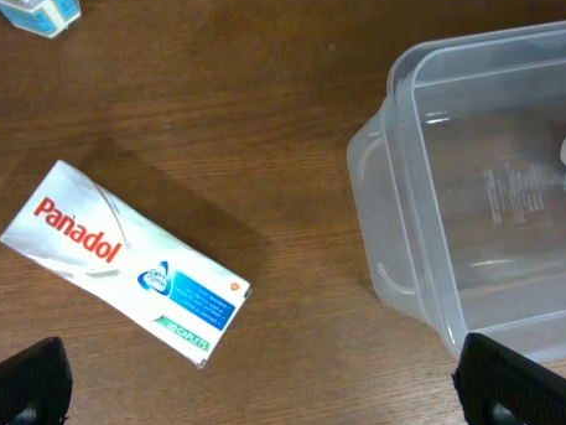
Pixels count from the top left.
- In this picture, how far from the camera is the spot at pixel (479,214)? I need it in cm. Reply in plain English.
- The spot at pixel (479,214) sits about 26.6 cm away.
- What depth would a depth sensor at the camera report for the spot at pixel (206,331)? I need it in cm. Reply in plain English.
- It's roughly 20.1 cm from the lens.
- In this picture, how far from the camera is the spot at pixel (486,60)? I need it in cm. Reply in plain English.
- 18.0 cm or so.
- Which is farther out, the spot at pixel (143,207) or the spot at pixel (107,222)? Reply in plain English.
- The spot at pixel (143,207), it's more distant.
